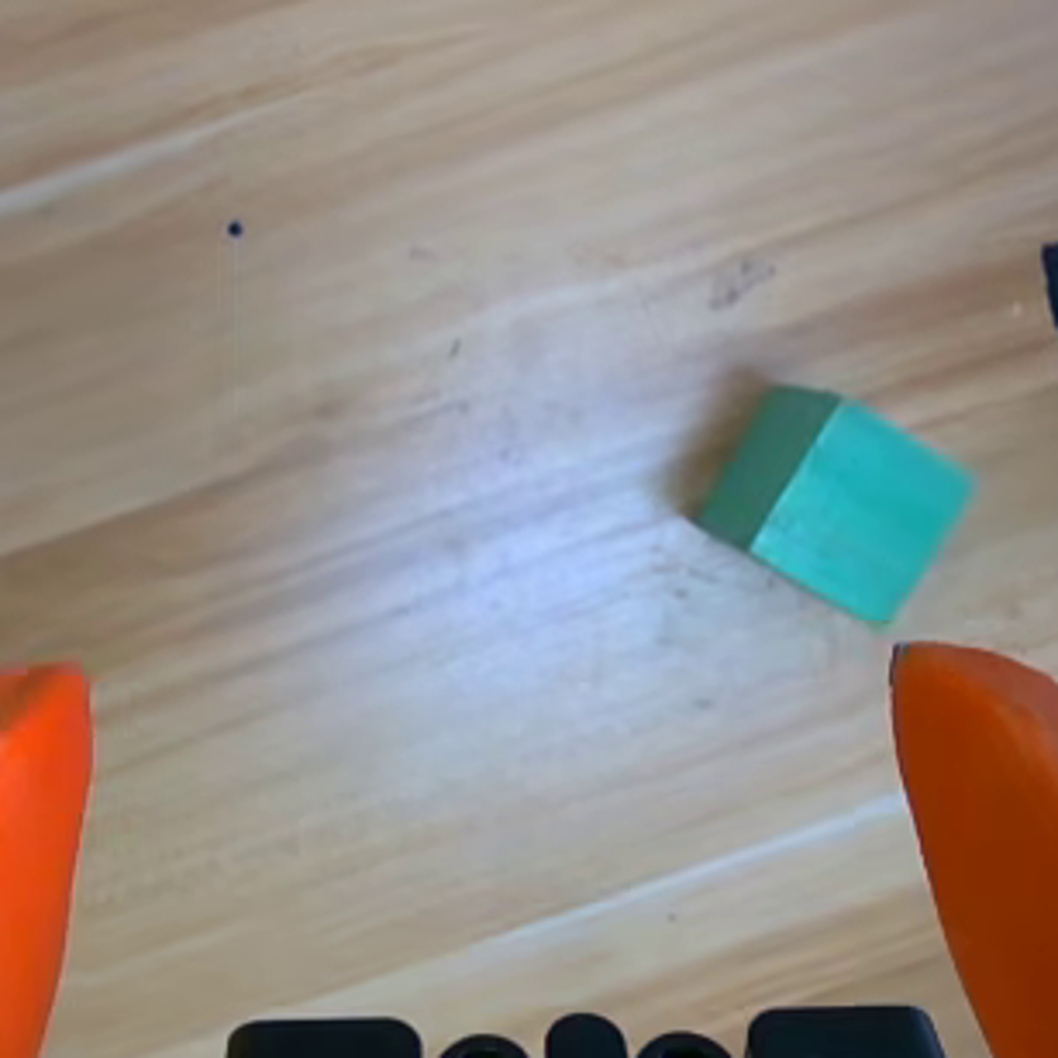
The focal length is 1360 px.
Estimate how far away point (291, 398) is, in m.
0.325
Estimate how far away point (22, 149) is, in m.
0.305
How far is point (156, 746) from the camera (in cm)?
34.2
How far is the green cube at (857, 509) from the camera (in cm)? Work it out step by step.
Real size ≈ 5.1 cm
Endpoints: (742, 444), (934, 553)
Size in the image = √((934 − 742)² + (553 − 444)²) = 221 px
Distance from the camera = focal length × real size ÷ size in the image = 1360 × 5.1 ÷ 221 = 31.4 cm
